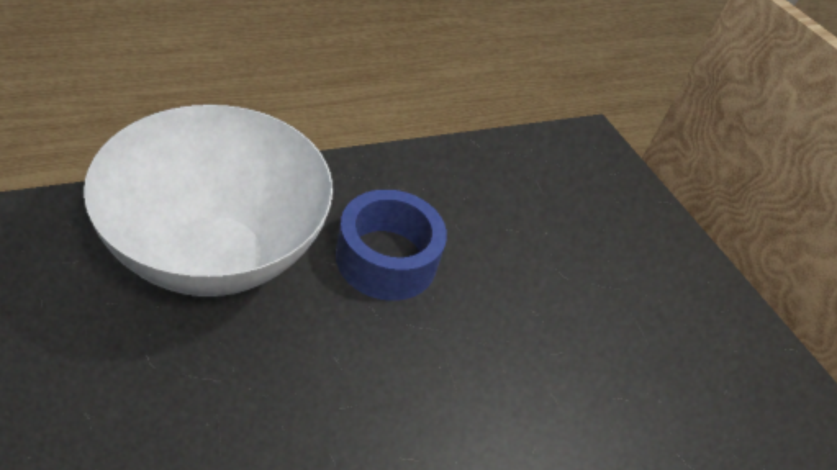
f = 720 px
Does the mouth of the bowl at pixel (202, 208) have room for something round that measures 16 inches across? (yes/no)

No.

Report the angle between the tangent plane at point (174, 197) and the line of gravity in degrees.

42

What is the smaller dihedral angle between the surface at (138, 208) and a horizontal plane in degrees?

52

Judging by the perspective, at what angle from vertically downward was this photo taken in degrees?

43

